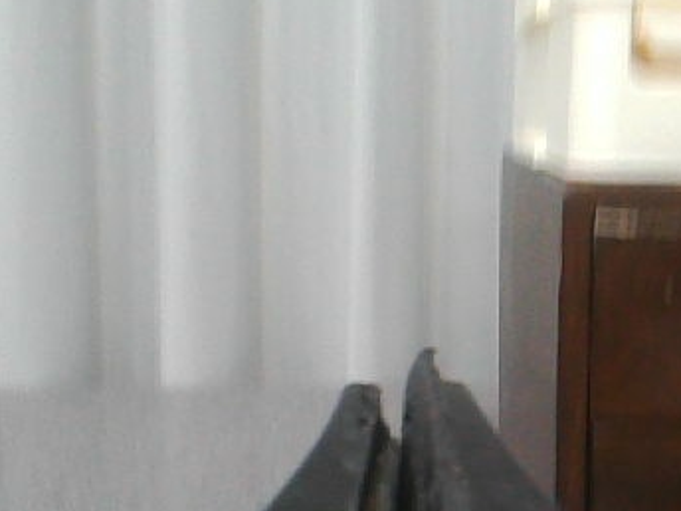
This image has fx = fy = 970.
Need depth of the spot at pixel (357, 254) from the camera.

0.827 metres.

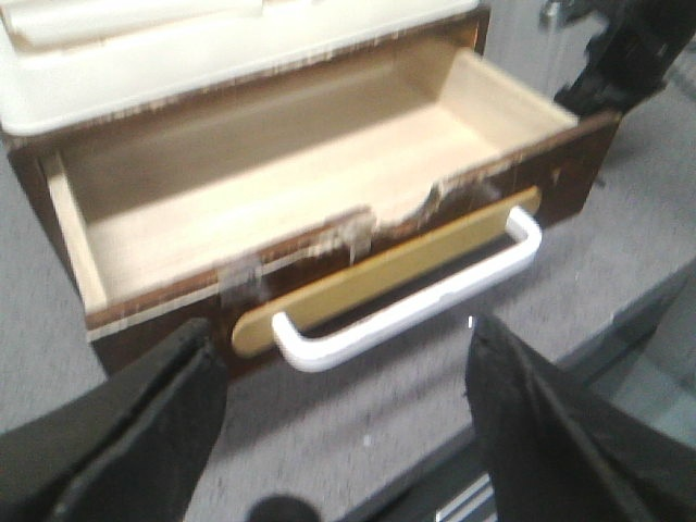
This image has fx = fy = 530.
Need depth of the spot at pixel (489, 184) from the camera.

0.299 metres.

